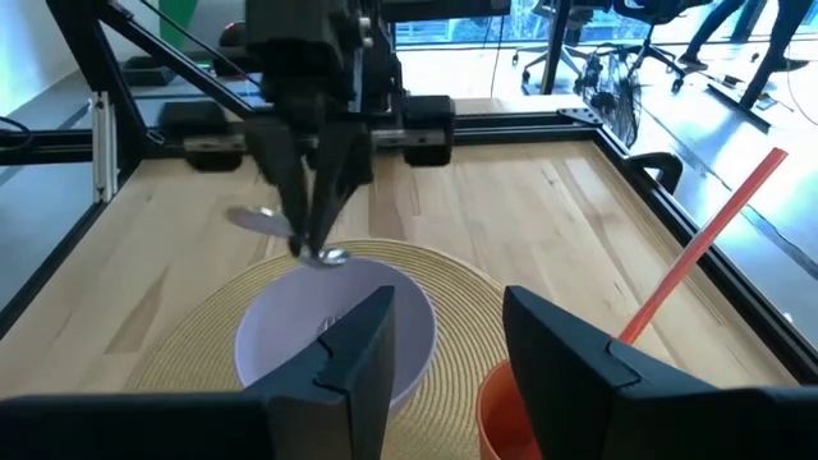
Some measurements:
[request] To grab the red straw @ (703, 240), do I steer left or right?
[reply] Right.
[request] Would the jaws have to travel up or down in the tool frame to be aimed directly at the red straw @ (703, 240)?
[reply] Down.
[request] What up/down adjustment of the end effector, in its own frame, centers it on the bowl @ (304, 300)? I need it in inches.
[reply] Down 4.9 in.
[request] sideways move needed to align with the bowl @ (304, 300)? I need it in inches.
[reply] Left 4.2 in.
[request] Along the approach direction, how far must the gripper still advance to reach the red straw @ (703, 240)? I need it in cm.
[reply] Roughly 9.5 cm.
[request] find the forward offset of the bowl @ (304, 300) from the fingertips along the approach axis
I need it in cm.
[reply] Roughly 21.5 cm.
